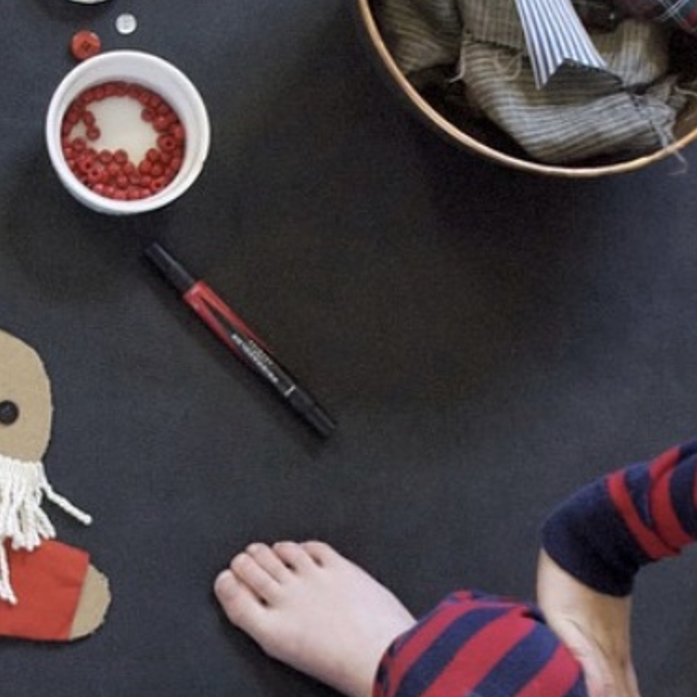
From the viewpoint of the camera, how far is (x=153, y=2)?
3.45ft

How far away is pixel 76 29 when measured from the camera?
104 centimetres

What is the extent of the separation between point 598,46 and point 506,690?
48cm

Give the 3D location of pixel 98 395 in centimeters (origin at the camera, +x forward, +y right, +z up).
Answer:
(101, -19, -4)

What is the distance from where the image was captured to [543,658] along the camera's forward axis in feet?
2.81

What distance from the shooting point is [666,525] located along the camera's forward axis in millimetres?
867

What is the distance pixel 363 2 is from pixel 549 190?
0.76 ft

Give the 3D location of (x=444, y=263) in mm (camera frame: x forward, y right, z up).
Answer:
(1069, 75, 66)

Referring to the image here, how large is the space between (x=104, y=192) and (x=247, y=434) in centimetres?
21

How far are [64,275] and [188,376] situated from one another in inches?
4.8

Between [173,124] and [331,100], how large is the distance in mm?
133

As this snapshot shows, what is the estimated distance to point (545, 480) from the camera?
1.06 metres

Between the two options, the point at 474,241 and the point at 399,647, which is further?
the point at 474,241

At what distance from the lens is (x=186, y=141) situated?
1.01 metres

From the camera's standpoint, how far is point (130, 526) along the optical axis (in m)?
1.00

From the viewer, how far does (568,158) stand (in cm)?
100

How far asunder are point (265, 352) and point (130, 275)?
0.39ft

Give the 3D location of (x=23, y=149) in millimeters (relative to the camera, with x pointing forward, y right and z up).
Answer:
(1020, -248, 151)

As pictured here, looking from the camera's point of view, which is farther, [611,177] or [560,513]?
[611,177]

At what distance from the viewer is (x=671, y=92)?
102 cm
